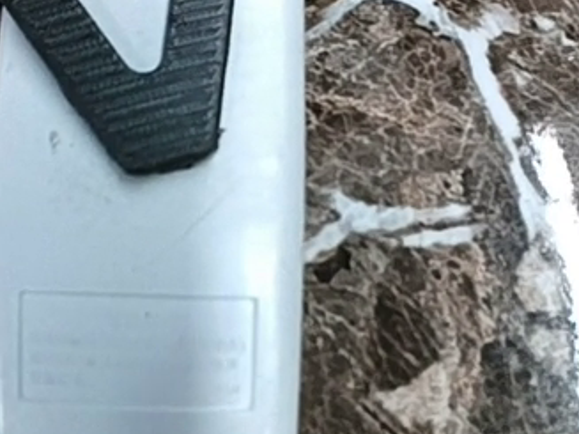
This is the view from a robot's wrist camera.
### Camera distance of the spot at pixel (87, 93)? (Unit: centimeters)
8.8cm.

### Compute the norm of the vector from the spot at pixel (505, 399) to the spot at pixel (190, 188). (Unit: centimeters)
7.4cm.

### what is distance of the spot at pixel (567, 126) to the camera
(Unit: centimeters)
13.1cm.

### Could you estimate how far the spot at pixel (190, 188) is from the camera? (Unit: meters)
0.094m.

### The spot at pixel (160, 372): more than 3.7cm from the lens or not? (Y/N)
Y.

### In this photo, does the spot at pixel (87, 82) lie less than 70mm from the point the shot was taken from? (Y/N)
N.

